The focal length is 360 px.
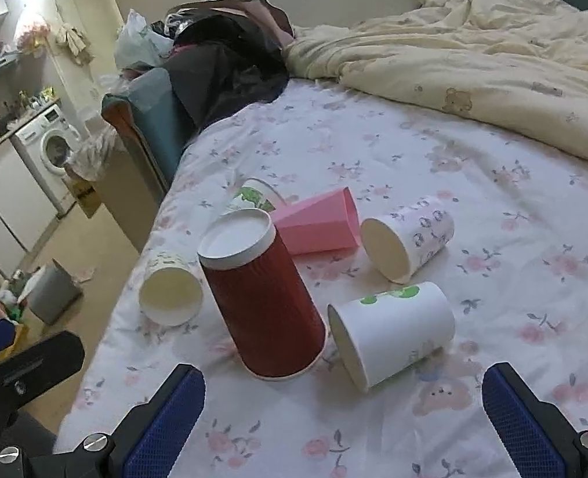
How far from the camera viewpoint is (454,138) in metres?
0.49

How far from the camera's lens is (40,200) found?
89.35 inches

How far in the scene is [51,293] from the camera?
1351mm

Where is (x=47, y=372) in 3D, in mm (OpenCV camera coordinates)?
(-98, 48, 107)

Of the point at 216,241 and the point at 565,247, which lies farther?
the point at 565,247

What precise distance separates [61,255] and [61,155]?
3.613ft

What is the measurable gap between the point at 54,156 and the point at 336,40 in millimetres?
2617

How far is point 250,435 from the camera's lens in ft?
0.82

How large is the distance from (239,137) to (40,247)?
7.635 feet

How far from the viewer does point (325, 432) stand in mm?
238

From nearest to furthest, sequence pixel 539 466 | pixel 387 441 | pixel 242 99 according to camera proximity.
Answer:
pixel 539 466 → pixel 387 441 → pixel 242 99

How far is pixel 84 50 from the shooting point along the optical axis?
2496 millimetres

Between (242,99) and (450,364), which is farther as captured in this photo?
(242,99)

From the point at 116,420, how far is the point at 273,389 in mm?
159

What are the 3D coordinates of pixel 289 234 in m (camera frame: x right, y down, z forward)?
(-0.005, -0.005, 0.387)

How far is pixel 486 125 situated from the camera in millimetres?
488

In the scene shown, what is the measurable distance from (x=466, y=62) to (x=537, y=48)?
0.980 feet

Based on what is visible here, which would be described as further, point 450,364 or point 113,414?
point 113,414

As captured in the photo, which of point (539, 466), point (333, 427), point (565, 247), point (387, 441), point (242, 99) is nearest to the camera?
point (539, 466)

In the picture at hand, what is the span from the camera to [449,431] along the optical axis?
0.20 meters

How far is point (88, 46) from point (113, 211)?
2.62m

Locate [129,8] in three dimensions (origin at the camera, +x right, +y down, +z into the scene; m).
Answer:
(-0.905, -1.207, 1.443)

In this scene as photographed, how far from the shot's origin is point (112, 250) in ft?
5.34
